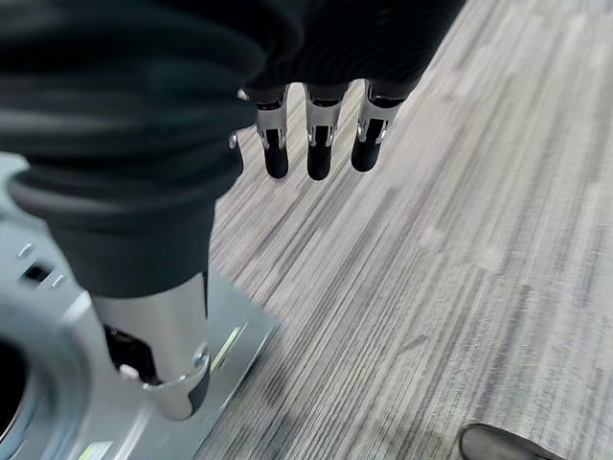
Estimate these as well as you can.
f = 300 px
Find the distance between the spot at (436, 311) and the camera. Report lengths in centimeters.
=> 57.4 cm.
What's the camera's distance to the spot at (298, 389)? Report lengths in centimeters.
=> 55.3 cm.
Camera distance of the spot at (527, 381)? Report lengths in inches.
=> 19.7 in.
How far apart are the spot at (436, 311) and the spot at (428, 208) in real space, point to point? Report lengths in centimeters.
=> 23.9 cm.
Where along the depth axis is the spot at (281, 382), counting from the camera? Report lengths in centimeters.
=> 56.2 cm.
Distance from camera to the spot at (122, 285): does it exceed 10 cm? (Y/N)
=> N.
